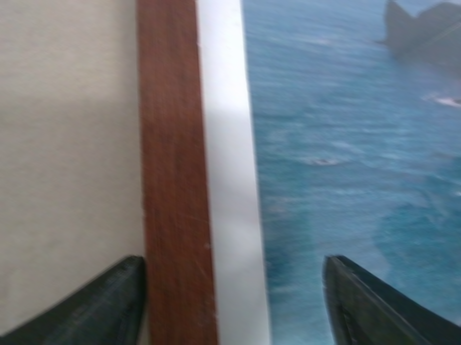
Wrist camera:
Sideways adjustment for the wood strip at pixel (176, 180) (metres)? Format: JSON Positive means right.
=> {"right_m": -0.017}
